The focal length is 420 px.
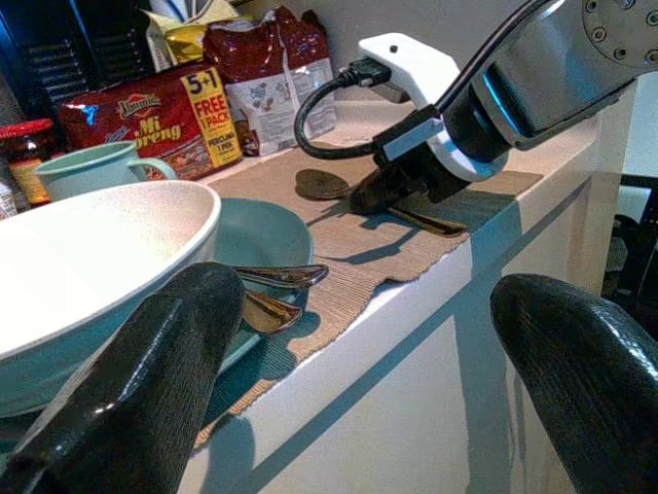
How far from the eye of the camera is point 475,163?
0.24m

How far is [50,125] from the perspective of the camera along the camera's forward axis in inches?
17.58

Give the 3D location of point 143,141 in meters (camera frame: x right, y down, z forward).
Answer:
(-0.206, -0.117, 0.456)

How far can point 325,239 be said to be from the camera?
0.981 feet

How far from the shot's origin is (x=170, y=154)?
1.562 feet

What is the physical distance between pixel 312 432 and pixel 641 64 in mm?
226

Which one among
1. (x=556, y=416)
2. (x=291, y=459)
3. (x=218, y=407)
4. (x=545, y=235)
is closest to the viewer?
(x=556, y=416)

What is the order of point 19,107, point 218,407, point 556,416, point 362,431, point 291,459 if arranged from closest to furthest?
point 556,416, point 218,407, point 291,459, point 362,431, point 19,107

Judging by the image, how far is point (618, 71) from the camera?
0.17 meters

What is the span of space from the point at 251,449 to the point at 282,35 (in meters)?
0.49

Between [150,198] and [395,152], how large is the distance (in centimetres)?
14.4

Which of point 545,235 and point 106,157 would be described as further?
point 545,235

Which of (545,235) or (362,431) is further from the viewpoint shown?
(545,235)

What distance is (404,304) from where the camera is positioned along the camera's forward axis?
0.24m

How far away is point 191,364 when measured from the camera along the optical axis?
0.242 ft

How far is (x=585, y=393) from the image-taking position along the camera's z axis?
0.223ft

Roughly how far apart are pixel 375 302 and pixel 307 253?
0.04 metres

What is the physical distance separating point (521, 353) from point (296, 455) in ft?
0.56

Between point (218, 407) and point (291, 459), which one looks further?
point (291, 459)

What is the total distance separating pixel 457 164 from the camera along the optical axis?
236 mm

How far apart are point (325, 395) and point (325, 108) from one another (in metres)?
0.46

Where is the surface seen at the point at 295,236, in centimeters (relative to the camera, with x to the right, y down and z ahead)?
(-2.2, -0.7, 24.9)

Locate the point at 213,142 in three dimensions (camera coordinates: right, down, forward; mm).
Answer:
(-144, -128, 506)
